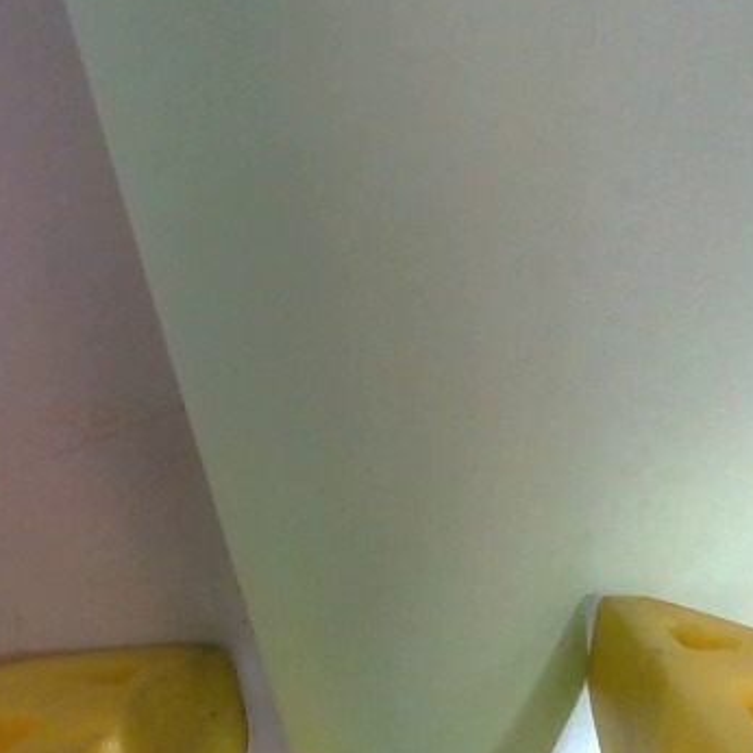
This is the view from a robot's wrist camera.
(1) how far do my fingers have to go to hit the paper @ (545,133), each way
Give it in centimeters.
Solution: 1.5 cm to the right, 5.4 cm up and 0.8 cm forward to get there.
